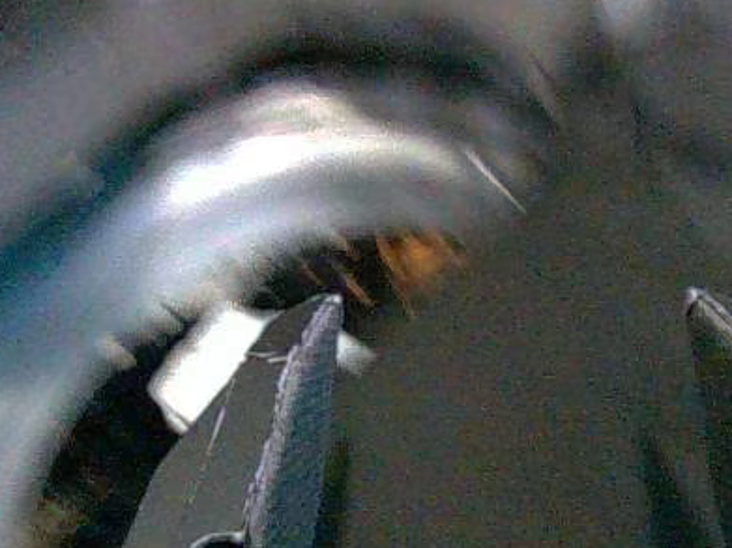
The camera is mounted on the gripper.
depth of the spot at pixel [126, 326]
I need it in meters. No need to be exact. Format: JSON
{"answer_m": 0.49}

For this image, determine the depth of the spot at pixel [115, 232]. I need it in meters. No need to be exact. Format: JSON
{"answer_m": 0.45}

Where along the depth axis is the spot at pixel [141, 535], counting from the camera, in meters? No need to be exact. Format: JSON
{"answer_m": 0.08}

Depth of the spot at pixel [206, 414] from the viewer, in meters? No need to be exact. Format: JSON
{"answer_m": 0.09}

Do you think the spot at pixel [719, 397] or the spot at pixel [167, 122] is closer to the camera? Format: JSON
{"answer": "spot at pixel [719, 397]"}

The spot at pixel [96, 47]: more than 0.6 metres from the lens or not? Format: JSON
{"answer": false}

